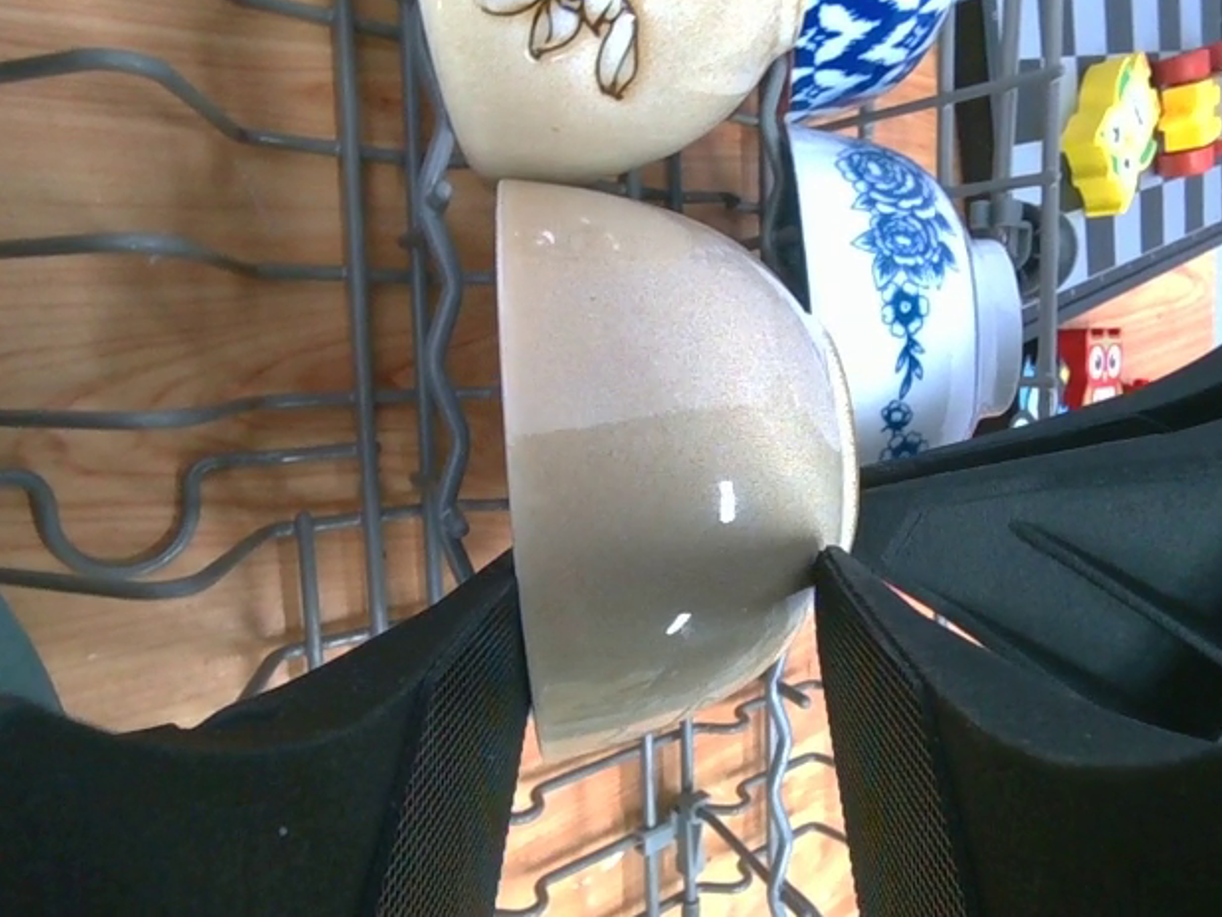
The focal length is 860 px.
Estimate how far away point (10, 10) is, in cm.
15.7
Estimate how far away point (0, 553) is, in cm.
16.2
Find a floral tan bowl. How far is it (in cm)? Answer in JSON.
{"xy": [599, 60], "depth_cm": 13.9}
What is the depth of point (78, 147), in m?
0.165
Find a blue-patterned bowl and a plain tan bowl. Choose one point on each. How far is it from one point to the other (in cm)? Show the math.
Blue-patterned bowl: pixel (878, 6), depth ≈ 19.8 cm
Plain tan bowl: pixel (674, 383), depth ≈ 13.1 cm
Gap across the image ≈ 10.5 cm
Depth gap = 19.8 - 13.1 = 6.7 cm
Straight-line distance = √(gap across the image² + depth gap²) = √(10.5² + 6.7²) = 12.5 cm
